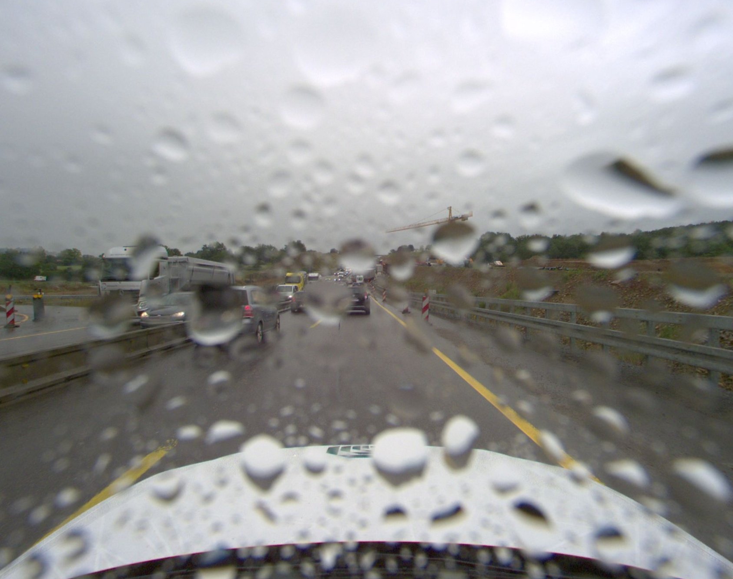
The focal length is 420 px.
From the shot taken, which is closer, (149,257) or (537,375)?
(537,375)

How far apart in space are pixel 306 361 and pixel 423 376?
933 cm

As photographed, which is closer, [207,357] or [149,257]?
[207,357]

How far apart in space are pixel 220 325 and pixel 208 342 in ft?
1.59

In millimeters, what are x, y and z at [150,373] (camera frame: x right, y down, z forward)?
(-6095, 2315, 11706)

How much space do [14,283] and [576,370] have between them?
22.3 meters

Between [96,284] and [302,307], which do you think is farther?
[302,307]

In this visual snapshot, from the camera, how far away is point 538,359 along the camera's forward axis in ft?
29.4

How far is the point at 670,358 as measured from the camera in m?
6.46

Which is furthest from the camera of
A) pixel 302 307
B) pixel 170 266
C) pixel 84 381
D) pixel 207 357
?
pixel 302 307

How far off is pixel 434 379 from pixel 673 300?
31.8 feet

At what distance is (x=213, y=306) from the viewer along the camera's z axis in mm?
10262

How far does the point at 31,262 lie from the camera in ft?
61.5

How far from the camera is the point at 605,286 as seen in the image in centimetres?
2139

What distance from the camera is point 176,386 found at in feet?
38.5

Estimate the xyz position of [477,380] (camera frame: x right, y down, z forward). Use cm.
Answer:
(178, 145, 690)

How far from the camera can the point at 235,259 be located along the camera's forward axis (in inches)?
406

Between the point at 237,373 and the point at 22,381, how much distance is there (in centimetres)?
466

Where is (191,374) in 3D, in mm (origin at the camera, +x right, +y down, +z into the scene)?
(-4248, 2031, 10075)

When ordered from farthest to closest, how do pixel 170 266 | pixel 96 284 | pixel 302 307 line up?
pixel 302 307 → pixel 170 266 → pixel 96 284

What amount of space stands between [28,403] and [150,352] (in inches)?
160

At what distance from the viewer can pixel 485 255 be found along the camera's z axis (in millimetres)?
16817

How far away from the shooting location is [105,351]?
7988mm
